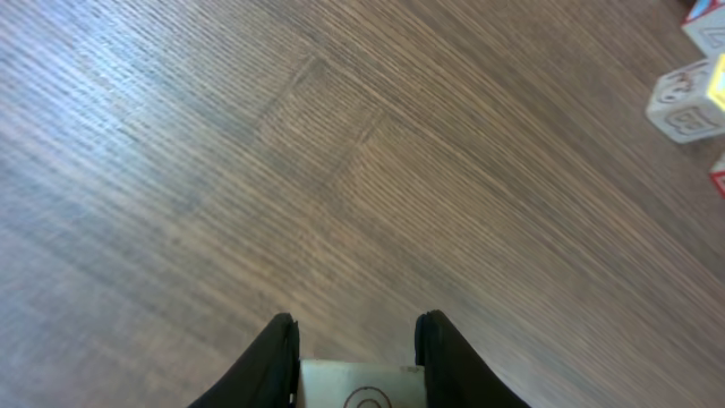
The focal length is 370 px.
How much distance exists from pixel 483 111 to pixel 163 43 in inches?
5.45

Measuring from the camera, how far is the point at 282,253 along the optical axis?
0.463 ft

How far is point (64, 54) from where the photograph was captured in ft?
0.417

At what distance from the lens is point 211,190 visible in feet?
0.447

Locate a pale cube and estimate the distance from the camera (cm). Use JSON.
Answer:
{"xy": [361, 384], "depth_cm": 7.8}

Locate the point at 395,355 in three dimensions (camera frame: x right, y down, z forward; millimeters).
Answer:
(13, 61, 150)

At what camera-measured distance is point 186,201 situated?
0.133 metres

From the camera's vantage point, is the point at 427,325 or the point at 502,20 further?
the point at 502,20

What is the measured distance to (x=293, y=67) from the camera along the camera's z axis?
0.150 m

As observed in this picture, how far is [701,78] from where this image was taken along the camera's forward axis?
0.616ft

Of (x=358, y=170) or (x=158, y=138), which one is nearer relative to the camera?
(x=158, y=138)

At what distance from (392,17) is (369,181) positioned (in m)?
0.077

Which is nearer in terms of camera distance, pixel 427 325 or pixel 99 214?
pixel 427 325

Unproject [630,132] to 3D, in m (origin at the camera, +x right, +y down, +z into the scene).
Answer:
(0.148, -0.040, 0.202)

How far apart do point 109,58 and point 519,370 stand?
0.209 metres

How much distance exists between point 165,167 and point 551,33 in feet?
0.645

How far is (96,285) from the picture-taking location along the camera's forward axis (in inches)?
4.82

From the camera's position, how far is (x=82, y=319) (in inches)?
4.74
